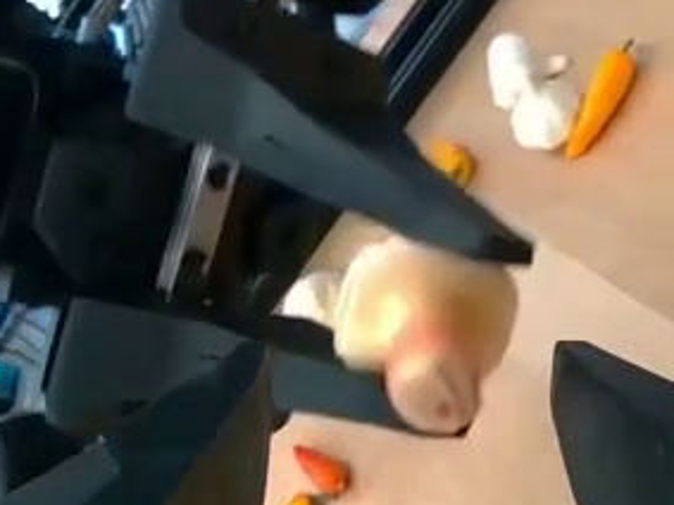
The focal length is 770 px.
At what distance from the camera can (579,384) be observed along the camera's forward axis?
9.5cm

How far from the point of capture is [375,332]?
117mm

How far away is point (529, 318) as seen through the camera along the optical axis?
33.1 cm

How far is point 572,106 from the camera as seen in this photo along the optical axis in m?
0.364

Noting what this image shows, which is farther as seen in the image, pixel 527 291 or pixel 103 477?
pixel 527 291

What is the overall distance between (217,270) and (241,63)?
0.054 meters

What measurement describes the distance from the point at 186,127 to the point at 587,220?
0.231 metres

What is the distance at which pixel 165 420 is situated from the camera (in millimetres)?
76

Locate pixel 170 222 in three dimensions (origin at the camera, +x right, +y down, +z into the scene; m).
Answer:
(-0.037, -0.007, 0.173)

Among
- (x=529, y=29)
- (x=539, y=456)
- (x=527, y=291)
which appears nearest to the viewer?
(x=539, y=456)

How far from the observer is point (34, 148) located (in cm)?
16.8

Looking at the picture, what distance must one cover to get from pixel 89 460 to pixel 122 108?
0.112 m

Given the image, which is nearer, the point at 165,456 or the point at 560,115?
the point at 165,456

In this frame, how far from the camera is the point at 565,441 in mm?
101

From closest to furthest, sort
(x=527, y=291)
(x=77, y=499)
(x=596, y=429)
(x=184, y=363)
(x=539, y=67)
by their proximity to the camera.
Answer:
(x=77, y=499), (x=596, y=429), (x=184, y=363), (x=527, y=291), (x=539, y=67)

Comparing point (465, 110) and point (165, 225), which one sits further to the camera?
point (465, 110)

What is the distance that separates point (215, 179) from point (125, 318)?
3.9cm

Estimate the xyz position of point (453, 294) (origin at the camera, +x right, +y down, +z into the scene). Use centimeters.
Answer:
(1.7, 0.6, 11.2)

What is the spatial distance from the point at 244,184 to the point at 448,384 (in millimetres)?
84

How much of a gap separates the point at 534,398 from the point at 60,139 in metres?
0.212

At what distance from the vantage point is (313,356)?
0.134m

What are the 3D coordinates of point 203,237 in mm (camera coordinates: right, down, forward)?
(-29, -3, 172)

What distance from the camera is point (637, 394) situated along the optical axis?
0.273ft
